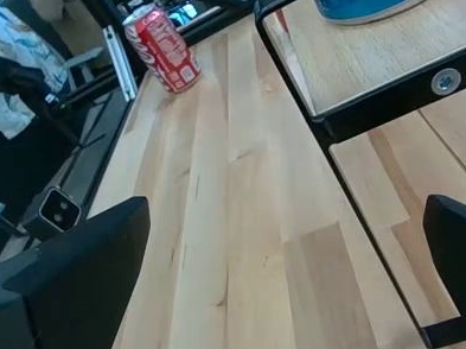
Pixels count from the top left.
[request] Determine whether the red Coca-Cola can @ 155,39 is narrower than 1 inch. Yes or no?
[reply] No
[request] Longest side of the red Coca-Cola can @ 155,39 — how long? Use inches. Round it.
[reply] Approx. 5 inches
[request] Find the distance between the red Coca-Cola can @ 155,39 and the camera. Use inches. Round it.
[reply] Approx. 22 inches
